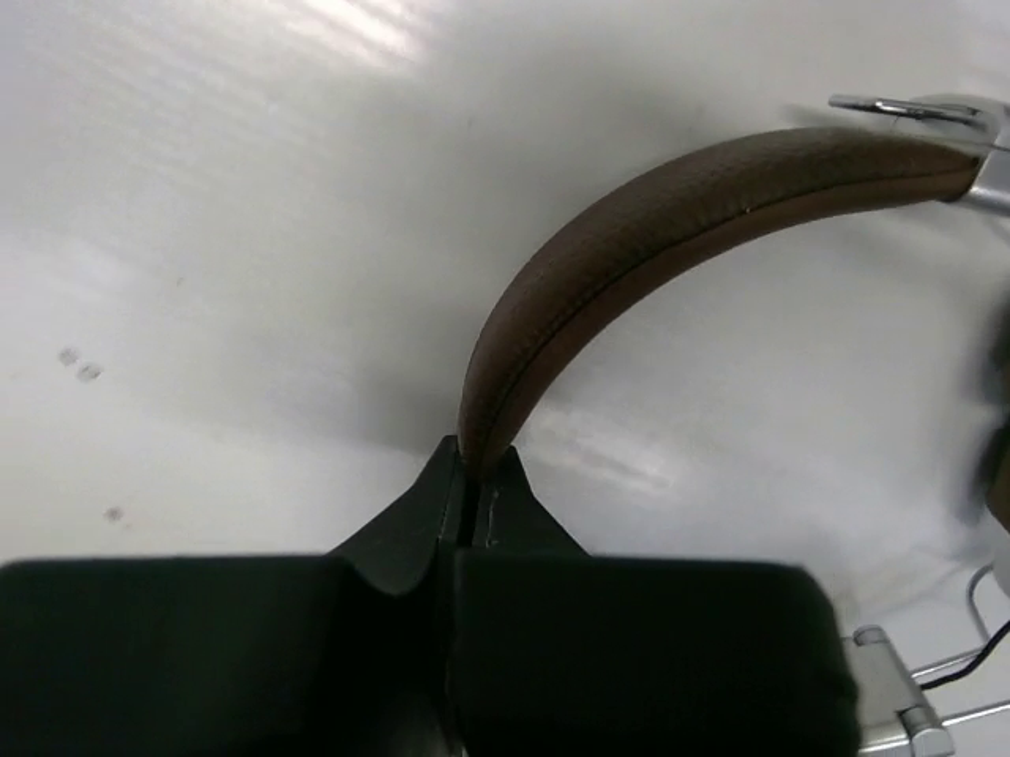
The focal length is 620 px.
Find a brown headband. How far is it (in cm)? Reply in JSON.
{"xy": [663, 237], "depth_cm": 9.7}
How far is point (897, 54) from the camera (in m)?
0.123
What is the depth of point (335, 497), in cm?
15.6
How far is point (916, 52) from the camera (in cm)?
12.3
